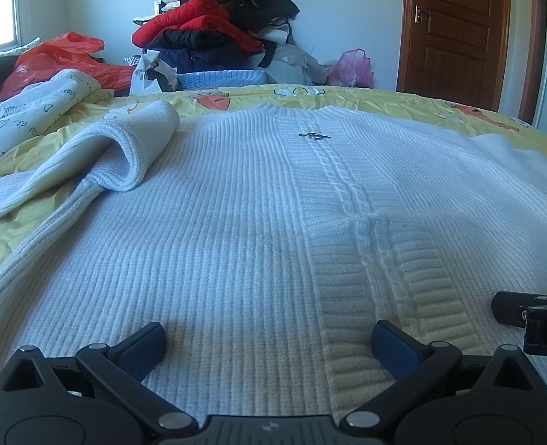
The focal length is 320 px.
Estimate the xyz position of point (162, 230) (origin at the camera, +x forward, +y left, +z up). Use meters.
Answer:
(0.202, 0.073, -0.005)

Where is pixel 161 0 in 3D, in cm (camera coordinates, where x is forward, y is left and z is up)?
(162.4, 71.2, 146.4)

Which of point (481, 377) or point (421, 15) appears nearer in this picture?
point (481, 377)

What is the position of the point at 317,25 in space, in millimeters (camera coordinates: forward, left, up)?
(1931, -313, 1392)

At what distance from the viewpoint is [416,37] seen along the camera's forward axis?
184.6 centimetres

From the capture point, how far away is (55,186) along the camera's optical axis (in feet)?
0.812

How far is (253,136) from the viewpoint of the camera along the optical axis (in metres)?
0.352

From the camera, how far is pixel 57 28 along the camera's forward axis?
182.1cm

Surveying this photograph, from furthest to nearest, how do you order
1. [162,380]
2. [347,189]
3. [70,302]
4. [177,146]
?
[177,146] → [347,189] → [70,302] → [162,380]

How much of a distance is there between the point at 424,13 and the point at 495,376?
248.8cm

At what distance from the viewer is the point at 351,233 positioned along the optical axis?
0.202m

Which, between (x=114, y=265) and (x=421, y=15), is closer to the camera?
(x=114, y=265)

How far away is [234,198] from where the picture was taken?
0.772ft

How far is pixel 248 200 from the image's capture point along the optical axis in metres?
0.234

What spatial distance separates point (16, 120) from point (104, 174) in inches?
12.47

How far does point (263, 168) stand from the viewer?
0.932 feet

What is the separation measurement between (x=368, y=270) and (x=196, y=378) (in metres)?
0.109

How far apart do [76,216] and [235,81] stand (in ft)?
2.198

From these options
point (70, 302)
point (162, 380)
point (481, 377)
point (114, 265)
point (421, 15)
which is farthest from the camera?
point (421, 15)

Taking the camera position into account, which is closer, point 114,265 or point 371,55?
point 114,265

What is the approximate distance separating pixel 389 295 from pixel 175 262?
0.397 feet

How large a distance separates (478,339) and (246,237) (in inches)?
5.80

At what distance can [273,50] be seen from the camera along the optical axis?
1689 millimetres
